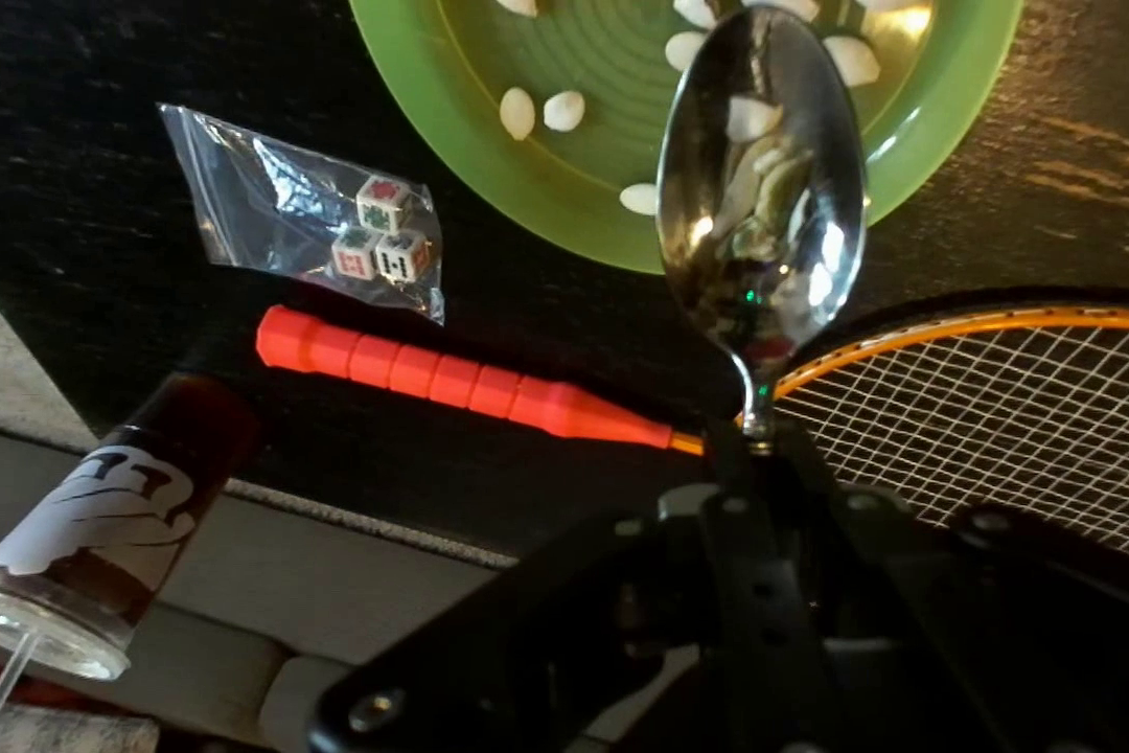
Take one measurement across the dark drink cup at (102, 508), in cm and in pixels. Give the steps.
True span ~ 15.0 cm
Opposite edges: (31, 636), (178, 375)
Apparent span = sqrt((178 - 31)**2 + (636 - 375)**2) = 300 px
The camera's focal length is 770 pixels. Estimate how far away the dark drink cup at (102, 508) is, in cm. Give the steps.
Distance from the camera = focal length * true span / apparent span = 770 * 15.0 / 300 = 38.5 cm
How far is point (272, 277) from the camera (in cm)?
36.9
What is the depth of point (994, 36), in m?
0.195
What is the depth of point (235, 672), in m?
1.139
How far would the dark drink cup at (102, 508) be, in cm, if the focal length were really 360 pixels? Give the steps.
Distance from the camera = focal length * true span / apparent span = 360 * 15.0 / 300 = 18.0 cm
